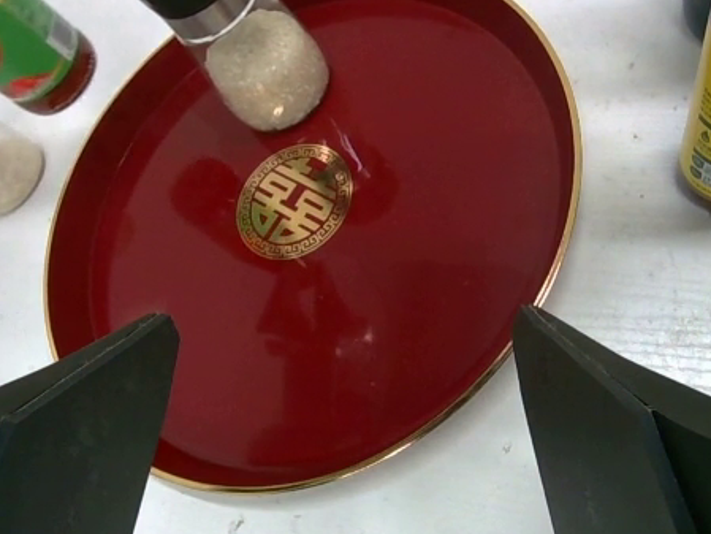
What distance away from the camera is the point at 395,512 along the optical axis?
26.2 cm

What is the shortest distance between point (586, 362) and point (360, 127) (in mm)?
255

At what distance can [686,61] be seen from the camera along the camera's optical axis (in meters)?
0.285

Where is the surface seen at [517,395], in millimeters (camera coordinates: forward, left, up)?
(262, -68, -54)

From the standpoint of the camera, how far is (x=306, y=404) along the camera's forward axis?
0.291m

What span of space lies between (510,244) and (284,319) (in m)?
0.116

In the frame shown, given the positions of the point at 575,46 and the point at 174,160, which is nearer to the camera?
the point at 575,46

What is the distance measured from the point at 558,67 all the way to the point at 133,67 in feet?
1.000

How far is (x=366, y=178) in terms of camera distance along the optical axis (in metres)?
0.325

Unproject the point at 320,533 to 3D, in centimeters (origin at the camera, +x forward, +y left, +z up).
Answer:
(27.1, 1.5, -11.4)

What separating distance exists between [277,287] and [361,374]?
6.8cm

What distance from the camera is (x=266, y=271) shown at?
0.327 m

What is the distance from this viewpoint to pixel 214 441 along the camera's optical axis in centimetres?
30.1

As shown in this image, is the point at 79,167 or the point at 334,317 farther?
the point at 79,167

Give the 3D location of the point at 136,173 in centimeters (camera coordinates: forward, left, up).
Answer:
(39.5, 13.9, 5.9)

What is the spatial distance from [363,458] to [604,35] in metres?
0.235

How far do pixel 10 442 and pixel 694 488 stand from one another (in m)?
0.083

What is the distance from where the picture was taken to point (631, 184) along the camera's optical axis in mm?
274

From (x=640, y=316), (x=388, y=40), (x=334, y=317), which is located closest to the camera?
(x=640, y=316)

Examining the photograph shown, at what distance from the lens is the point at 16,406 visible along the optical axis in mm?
90

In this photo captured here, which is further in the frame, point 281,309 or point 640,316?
point 281,309

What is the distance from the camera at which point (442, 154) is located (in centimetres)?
31.3

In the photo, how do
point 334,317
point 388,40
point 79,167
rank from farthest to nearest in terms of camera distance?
1. point 79,167
2. point 388,40
3. point 334,317
